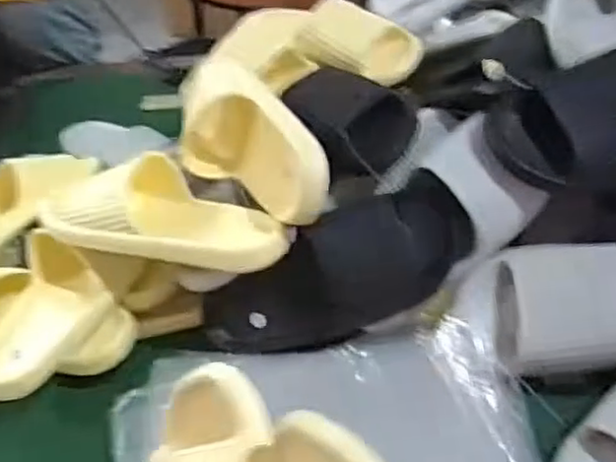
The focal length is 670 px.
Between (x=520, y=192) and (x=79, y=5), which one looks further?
(x=79, y=5)

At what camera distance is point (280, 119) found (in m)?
0.586

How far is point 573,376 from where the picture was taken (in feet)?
1.880

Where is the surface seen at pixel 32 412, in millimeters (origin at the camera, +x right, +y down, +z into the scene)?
(-256, 168, 618)

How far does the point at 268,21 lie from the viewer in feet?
2.551

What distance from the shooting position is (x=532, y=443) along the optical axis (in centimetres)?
54.7

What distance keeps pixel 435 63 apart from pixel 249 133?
0.279 metres

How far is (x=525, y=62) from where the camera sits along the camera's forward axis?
706 mm

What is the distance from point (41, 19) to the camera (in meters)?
1.126

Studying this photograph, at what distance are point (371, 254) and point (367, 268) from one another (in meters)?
0.014

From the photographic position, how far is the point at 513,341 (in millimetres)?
596

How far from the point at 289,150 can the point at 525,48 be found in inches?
11.86

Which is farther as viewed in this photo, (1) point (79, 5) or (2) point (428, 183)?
(1) point (79, 5)

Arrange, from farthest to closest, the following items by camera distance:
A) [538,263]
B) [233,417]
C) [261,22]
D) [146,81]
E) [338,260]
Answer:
[146,81]
[261,22]
[338,260]
[538,263]
[233,417]

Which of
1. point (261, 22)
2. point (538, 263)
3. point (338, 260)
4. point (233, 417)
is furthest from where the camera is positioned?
point (261, 22)

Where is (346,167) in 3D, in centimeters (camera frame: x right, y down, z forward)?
(3.6, -6.0, 63.6)

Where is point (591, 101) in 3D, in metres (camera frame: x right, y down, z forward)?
(0.272, -0.124, 0.653)

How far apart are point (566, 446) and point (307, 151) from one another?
1.038ft

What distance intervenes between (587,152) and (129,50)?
84.7cm

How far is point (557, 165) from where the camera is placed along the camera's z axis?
59.1cm

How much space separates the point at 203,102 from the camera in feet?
2.120

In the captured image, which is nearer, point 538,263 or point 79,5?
point 538,263
